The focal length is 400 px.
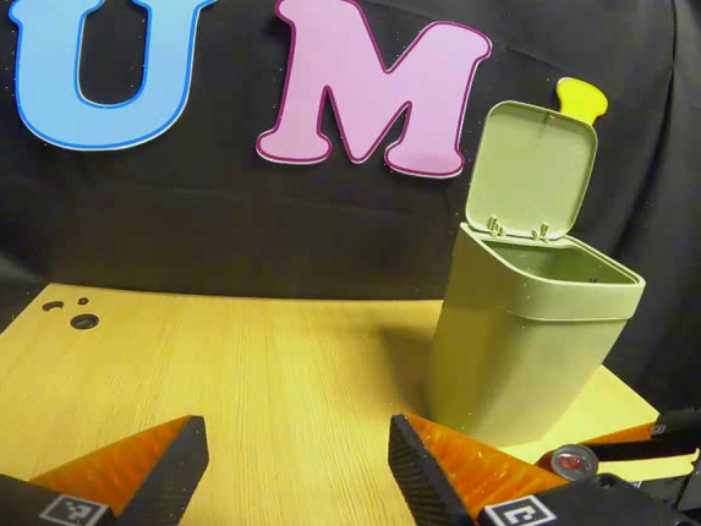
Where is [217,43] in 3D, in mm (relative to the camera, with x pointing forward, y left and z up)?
(433, 171, 342)

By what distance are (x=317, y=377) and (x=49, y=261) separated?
0.563 meters

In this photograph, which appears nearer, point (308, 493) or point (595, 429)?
point (308, 493)

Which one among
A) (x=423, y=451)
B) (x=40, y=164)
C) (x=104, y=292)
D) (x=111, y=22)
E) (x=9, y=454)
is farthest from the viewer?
(x=104, y=292)

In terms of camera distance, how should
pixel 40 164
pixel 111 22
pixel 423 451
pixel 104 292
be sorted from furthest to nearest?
pixel 104 292 > pixel 40 164 > pixel 111 22 > pixel 423 451

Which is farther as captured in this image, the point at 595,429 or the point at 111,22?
the point at 595,429

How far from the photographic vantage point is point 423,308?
83.2 centimetres

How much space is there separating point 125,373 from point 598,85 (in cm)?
104.3

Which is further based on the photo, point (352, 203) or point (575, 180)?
point (352, 203)

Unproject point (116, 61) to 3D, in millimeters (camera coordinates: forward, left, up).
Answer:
(398, 309, 315)

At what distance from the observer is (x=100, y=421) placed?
38.3 cm

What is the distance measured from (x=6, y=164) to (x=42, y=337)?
1.101 ft

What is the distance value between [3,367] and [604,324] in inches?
32.32

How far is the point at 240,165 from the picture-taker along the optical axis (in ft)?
1.835

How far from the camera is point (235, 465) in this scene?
38.0cm

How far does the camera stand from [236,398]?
0.493m

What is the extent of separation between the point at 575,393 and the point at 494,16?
2.200ft

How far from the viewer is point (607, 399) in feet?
1.861

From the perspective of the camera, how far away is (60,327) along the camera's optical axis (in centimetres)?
53.6

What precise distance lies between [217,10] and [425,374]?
0.680 m

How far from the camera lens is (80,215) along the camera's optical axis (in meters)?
0.542

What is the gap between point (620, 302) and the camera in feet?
1.206

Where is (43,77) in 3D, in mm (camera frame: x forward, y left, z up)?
(366, 424, 301)
